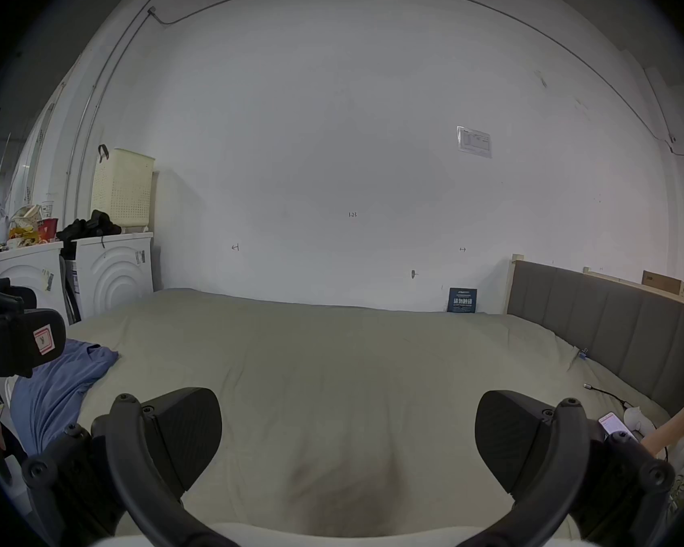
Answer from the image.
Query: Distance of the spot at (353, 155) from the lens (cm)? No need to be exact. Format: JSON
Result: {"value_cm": 109}
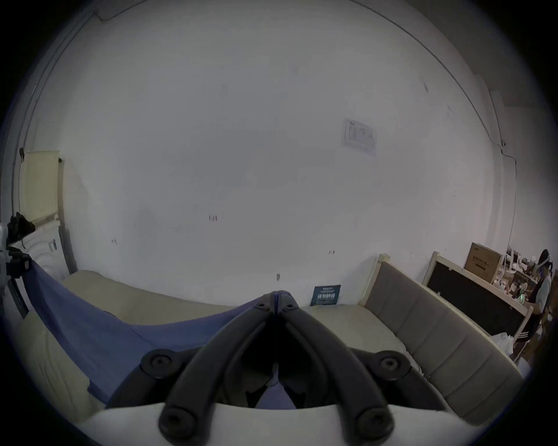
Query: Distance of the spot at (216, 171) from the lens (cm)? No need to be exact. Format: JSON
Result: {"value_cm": 66}
